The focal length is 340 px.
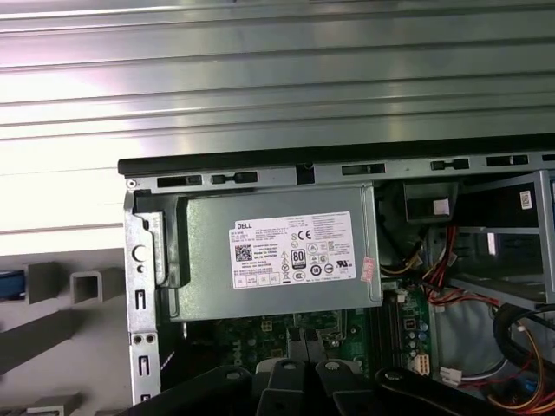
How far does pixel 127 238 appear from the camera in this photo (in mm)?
199

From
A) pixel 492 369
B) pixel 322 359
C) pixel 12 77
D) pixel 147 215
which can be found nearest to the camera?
pixel 322 359

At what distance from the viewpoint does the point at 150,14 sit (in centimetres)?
38.1

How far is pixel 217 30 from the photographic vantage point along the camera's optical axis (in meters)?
0.38

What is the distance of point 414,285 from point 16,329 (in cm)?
36.9

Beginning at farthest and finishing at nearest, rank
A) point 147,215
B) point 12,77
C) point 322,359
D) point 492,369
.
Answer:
point 12,77, point 492,369, point 147,215, point 322,359

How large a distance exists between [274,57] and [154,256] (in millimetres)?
278

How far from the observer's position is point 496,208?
264 millimetres

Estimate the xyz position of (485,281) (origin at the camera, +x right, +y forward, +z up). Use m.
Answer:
(0.185, 0.303, -0.061)

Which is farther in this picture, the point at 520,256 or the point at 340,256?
the point at 520,256

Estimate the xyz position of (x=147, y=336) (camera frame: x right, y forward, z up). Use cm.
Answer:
(-7.5, 19.7, -7.2)

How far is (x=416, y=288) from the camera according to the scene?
354mm

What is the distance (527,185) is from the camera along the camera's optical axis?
0.758 feet

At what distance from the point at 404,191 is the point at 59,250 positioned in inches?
13.94

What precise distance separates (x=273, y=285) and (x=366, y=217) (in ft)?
0.24

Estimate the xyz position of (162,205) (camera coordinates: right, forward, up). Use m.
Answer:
(-0.069, 0.205, 0.004)

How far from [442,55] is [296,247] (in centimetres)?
31.9

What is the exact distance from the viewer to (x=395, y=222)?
37.0cm

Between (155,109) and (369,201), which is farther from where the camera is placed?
(155,109)

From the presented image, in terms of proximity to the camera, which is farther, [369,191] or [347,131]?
[347,131]

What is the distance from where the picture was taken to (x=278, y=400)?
8.9cm

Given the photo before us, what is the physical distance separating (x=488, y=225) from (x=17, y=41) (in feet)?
1.68

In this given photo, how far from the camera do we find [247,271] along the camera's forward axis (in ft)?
0.70
